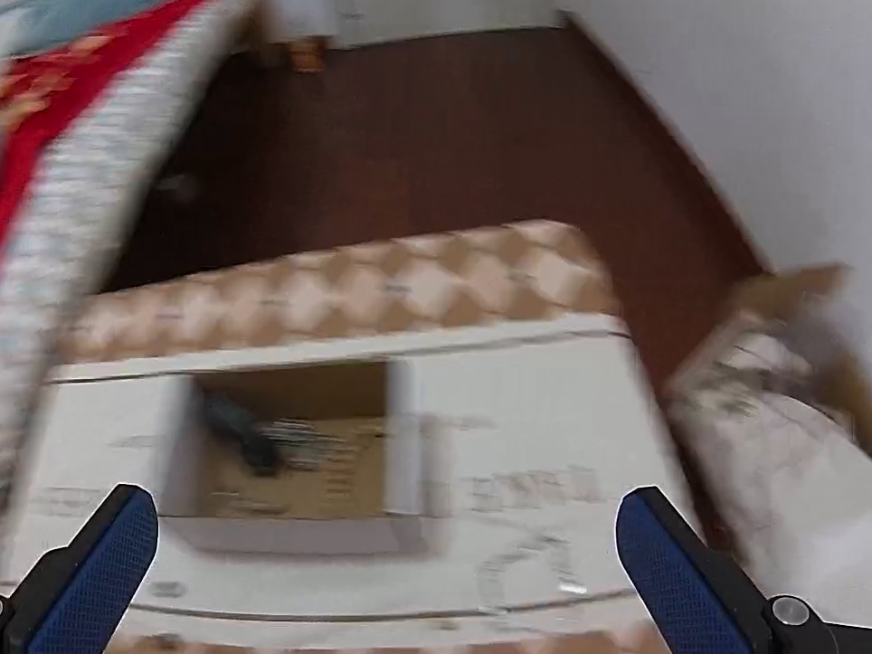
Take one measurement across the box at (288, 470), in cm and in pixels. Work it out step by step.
True size ≈ 13.9 cm
Edges: (284, 366), (292, 554)
Apparent size = √((292 − 284)² + (554 − 366)²) = 188 px
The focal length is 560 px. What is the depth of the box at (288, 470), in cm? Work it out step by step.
Depth = focal length × true size / apparent size = 560 × 13.9 / 188 = 41.4 cm
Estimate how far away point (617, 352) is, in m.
0.46
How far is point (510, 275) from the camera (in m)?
0.53
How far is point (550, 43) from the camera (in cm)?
190.2
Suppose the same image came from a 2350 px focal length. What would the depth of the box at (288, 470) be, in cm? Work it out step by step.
Depth = focal length × true size / apparent size = 2350 × 13.9 / 188 = 173.8 cm
